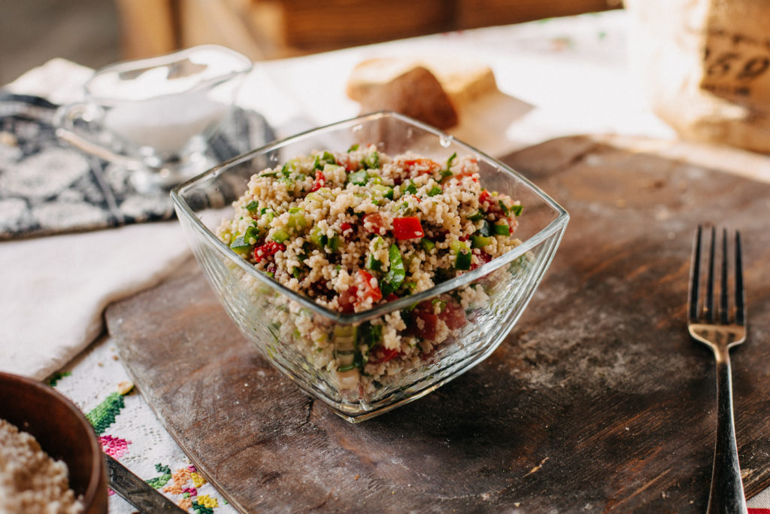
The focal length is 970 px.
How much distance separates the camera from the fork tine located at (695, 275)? 474 mm
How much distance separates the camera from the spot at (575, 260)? 497 mm
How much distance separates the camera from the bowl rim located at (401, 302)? 342 mm
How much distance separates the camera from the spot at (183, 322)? 457 mm
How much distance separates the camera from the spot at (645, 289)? 478 mm
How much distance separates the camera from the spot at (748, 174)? 570 mm
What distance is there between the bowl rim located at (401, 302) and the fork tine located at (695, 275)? 196 mm
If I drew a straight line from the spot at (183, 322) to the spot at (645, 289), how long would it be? 225 mm
